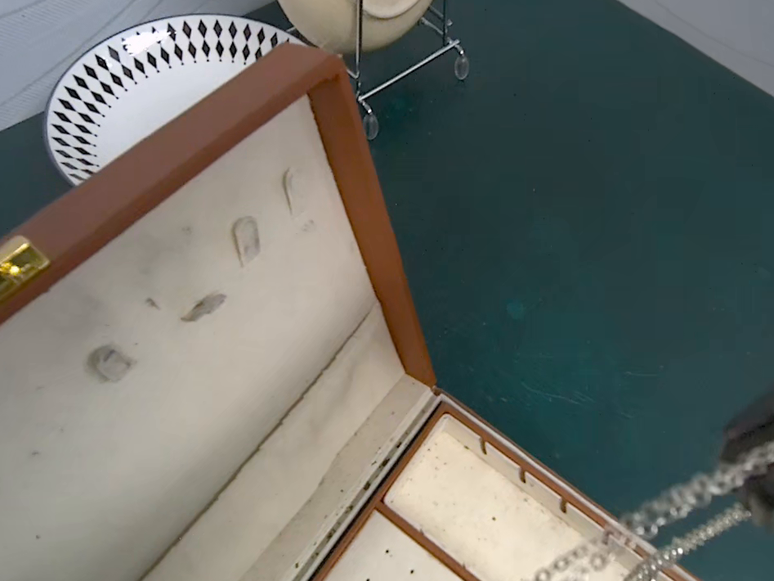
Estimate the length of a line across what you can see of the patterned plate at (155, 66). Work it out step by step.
True size ≈ 17.5 cm
Edges: (46, 141), (234, 16)
Apparent size = √((234 - 46)² + (141 - 16)²) = 226 px
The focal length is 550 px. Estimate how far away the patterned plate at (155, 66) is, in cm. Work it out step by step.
Depth = focal length · true size / apparent size = 550 · 17.5 / 226 = 42.6 cm
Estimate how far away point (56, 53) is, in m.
0.440
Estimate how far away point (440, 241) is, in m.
0.420
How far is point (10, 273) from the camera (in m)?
0.119
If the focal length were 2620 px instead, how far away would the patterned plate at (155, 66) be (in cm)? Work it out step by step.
Depth = focal length · true size / apparent size = 2620 · 17.5 / 226 = 202.9 cm
